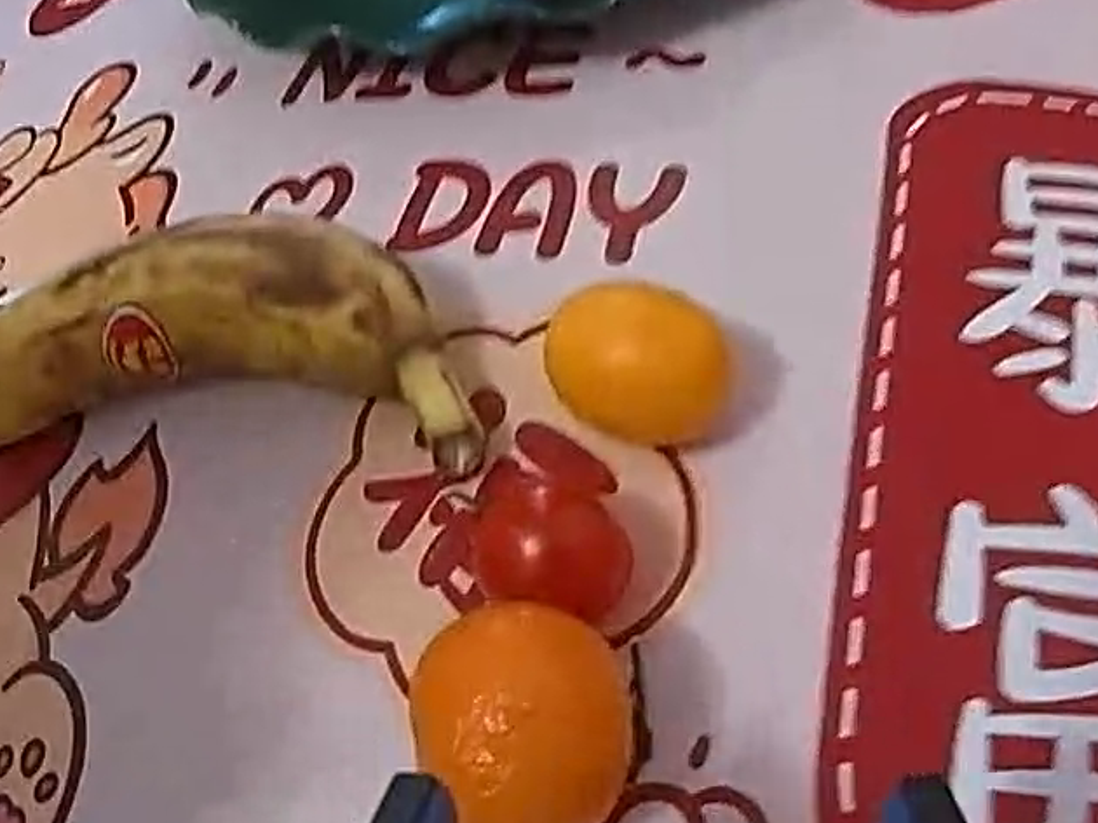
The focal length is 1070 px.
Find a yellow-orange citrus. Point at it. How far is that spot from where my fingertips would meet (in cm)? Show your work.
Where the fingertips would meet: at (675, 815), depth ≈ 12.9 cm
Yellow-orange citrus: at (638, 363), depth ≈ 19.0 cm
Ahead = object depth - fingertip depth = 19.0 - 12.9 = 6.1 cm
Right of the fingertips ≈ -0.6 cm
Down from the fingertips ≈ -6.5 cm
Distance = √(ahead² + right² + down²) = √(6.1² + (-0.6)² + (-6.5)²) = 8.9 cm
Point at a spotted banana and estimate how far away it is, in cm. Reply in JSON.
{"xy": [190, 344], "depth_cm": 21.5}
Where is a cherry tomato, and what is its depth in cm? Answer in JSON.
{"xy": [549, 543], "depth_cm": 18.0}
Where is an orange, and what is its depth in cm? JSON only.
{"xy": [520, 726], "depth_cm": 15.3}
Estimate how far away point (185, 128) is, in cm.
28.6
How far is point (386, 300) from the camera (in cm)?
20.9
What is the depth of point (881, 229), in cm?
22.8
